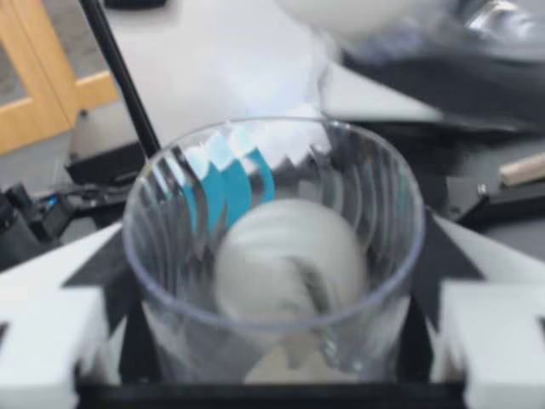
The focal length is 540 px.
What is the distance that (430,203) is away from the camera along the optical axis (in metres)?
0.62

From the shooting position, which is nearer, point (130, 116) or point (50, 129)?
point (130, 116)

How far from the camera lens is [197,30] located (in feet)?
2.60

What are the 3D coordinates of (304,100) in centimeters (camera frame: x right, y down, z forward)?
(6.1, -19.7, 96.1)

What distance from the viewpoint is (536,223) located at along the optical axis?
0.56 metres

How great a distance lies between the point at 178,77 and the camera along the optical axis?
2.649 feet

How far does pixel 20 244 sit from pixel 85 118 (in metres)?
2.22

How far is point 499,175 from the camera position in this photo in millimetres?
637

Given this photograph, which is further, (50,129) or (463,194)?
(50,129)

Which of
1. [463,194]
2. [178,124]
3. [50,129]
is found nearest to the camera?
[463,194]

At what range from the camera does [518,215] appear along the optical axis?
0.58 m

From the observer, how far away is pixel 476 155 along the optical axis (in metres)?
0.69

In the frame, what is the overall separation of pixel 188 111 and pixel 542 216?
0.53 m

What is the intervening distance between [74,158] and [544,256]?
80.59 inches

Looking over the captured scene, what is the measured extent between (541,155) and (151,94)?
1.708 ft

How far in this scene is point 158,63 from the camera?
0.78 metres

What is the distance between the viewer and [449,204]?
61.2 centimetres

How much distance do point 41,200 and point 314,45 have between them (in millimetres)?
494

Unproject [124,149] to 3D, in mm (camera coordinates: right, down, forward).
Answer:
(-595, -257, 2228)

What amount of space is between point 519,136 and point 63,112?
10.296 ft

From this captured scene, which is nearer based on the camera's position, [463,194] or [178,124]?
[463,194]

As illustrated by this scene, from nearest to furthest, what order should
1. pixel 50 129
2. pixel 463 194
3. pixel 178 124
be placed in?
pixel 463 194 < pixel 178 124 < pixel 50 129

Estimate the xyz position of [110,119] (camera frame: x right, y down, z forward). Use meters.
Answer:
(-0.777, -0.450, 2.642)
